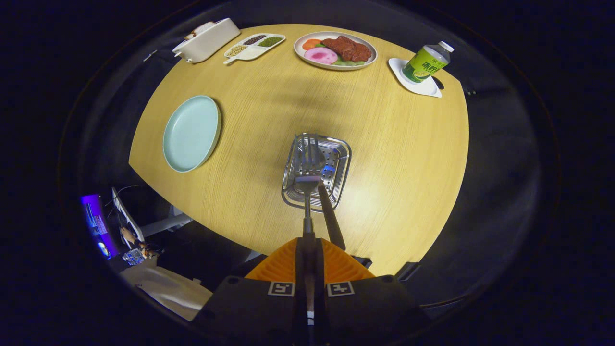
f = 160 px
(1) Please report the distance between the lens and the point at 366,256. Give it in centimeters. Roughly is fine.
Solution: 30 centimeters
(2) Report the depth value at the point at 434,179. Give it in centimeters. Roughly is fine.
Solution: 27 centimeters
(3) How far off is the point at 239,105 from whoever took this picture, in centimeters? Roughly is fine.
Solution: 28 centimeters
(4) Camera-to-point at 201,191 range, in centimeters? Roughly is fine.
Solution: 30 centimeters
(5) What's the depth of the point at 328,120 in this frame, in centimeters? Roughly is fine.
Solution: 28 centimeters
(6) What distance is the point at 210,100 from the camera at, in centimeters? Roughly is fine.
Solution: 25 centimeters
(7) For this image, determine the depth of the point at 386,112. Give it in centimeters. Roughly is fine.
Solution: 27 centimeters
